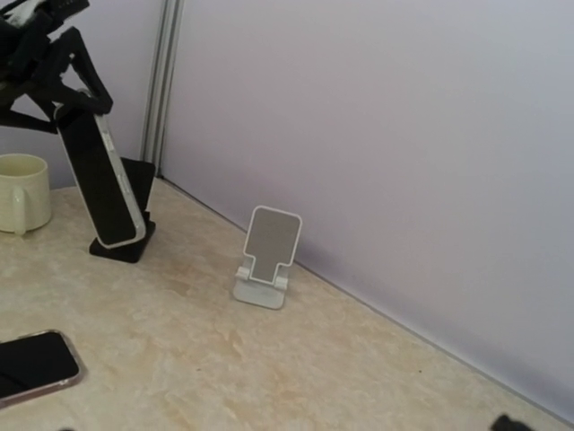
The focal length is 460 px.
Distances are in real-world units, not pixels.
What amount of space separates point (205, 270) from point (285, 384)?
0.728ft

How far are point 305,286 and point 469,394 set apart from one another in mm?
264

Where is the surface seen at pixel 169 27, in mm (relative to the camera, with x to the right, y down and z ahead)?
(-212, -355, 814)

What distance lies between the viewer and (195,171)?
867 millimetres

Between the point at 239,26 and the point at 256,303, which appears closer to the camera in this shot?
the point at 256,303

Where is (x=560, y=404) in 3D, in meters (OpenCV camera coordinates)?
(0.359, 0.243, 0.511)

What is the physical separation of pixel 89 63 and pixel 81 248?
12.38 inches

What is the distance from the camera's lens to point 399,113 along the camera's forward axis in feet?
1.934

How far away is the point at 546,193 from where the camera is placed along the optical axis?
49.0 cm

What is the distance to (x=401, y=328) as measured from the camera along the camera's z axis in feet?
1.975

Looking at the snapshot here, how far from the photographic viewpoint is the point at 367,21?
23.31 inches

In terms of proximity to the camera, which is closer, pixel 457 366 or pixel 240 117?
pixel 457 366

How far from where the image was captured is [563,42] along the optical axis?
1.464ft

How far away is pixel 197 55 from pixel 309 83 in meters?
0.259

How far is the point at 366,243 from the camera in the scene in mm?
657

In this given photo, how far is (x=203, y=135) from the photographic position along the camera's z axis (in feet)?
2.735

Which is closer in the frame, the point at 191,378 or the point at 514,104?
the point at 191,378

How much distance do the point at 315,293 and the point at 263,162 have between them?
24.1 centimetres

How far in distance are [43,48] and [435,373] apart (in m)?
0.538

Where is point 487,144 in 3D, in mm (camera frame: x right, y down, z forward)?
(249, -87, 525)

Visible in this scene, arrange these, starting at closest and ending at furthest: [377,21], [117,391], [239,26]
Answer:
[117,391] < [377,21] < [239,26]

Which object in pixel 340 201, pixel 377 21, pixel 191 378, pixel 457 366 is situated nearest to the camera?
pixel 191 378

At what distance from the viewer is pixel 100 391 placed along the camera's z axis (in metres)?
0.397
